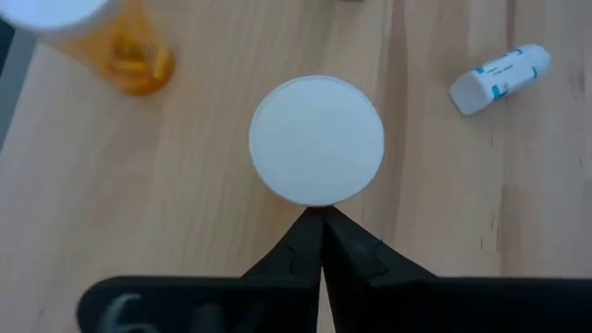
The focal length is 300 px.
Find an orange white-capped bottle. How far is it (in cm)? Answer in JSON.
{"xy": [102, 30], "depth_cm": 10.9}
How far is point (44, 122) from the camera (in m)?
0.16
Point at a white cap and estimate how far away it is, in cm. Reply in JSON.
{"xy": [317, 133], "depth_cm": 9.2}
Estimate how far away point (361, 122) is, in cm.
9.3
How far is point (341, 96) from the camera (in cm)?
9.4
